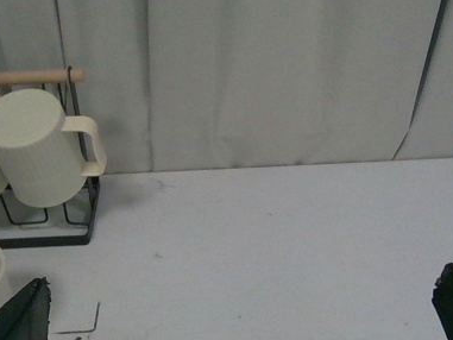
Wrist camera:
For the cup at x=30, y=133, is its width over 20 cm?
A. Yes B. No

B

